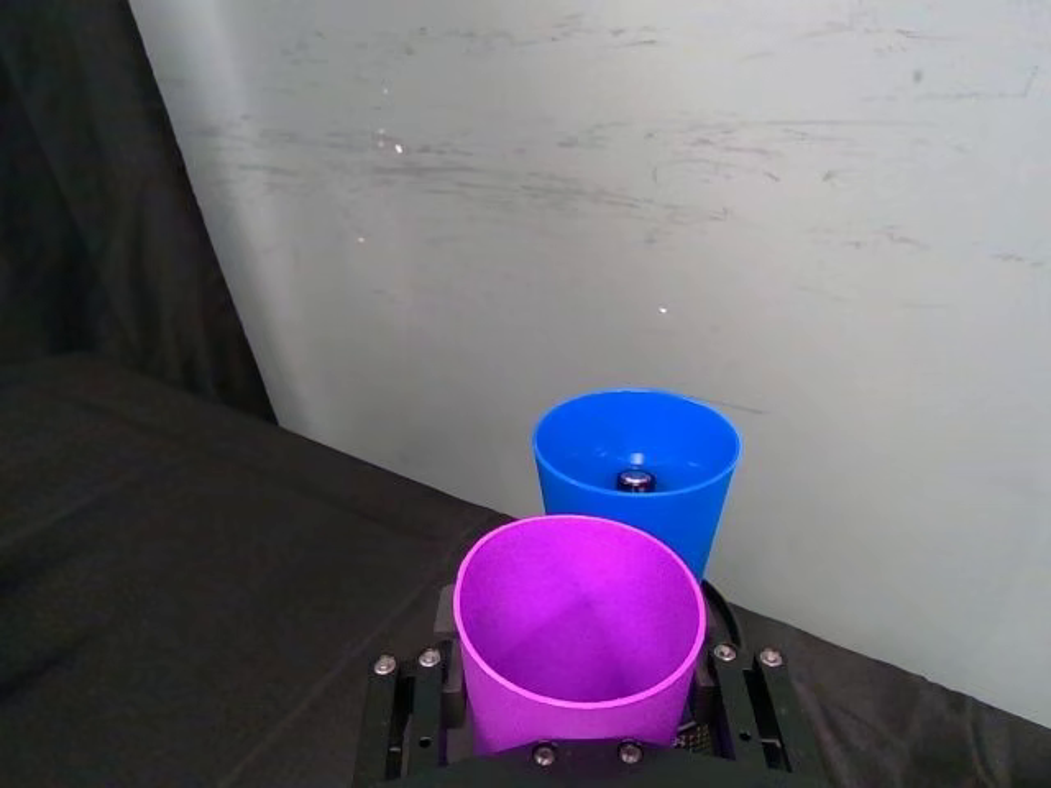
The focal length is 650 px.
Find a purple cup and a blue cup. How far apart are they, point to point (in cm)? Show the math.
Purple cup: at (578, 614), depth ≈ 15.0 cm
Blue cup: at (596, 439), depth ≈ 22.4 cm
Difference in the image plane ≈ 3.8 cm
Depth difference = 22.4 - 15.0 = 7.4 cm
Total distance = √(difference in the image plane² + depth difference²) = √(3.8² + 7.4²) = 8.3 cm
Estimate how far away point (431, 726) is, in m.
0.121
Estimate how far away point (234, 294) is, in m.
0.999
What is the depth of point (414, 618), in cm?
36.3
